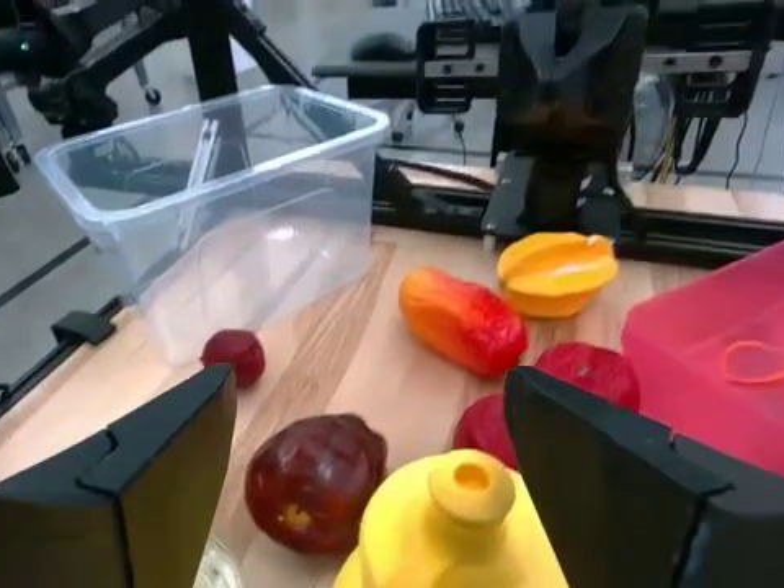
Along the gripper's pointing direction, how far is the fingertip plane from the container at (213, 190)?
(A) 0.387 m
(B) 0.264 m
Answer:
B
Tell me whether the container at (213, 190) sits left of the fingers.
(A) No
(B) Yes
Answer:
B
